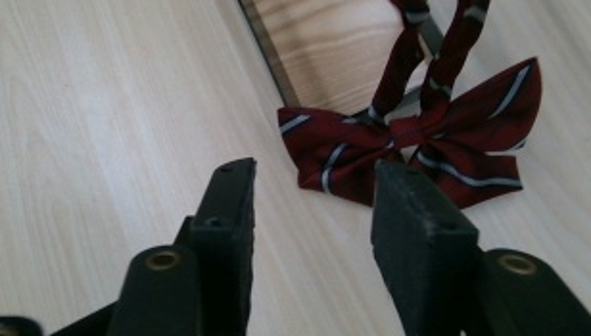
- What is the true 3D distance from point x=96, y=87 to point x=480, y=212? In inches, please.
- around 10.1 inches
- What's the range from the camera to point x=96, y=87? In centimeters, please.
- around 27.3 centimeters
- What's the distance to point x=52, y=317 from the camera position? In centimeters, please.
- around 24.9 centimeters
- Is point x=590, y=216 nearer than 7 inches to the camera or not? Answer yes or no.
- no
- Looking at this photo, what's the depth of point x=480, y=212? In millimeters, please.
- around 254 millimeters
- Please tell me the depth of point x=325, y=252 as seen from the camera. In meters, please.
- around 0.253 meters
